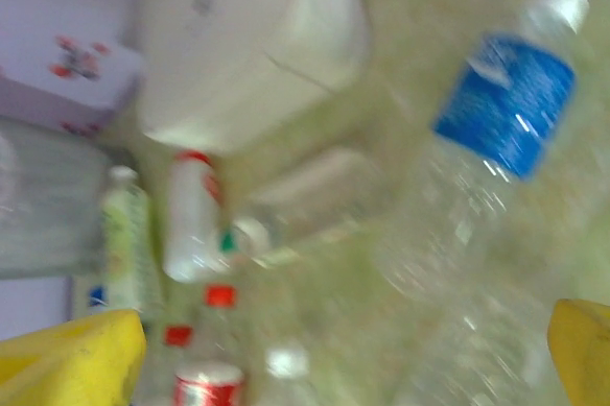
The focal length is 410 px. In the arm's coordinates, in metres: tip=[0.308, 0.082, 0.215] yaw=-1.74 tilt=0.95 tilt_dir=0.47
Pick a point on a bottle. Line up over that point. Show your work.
Bottle: pixel (495, 125)
Going straight down, the gripper lands at: (563, 292)
Offset right in the picture ≈ -0.008 m
Offset up in the picture ≈ 0.093 m
Picture right, in the arm's axes = (cos(yaw), sin(yaw)) = (cos(-1.74), sin(-1.74)) = (-0.168, -0.986)
Picture up, in the arm's axes = (-sin(yaw), cos(yaw)) = (0.986, -0.168)
Move = offset right * picture right + offset up * picture up = -0.008 * (-0.168, -0.986) + 0.093 * (0.986, -0.168) = (0.093, -0.008) m
Goal = tip + move = (0.308, 0.082) + (0.093, -0.008) = (0.401, 0.074) m
Distance to move = sqrt(0.093^2 + (-0.008)^2) = 0.093 m
Lined up before moving (within 0.02 m)? 0.093 >= 0.02, so no
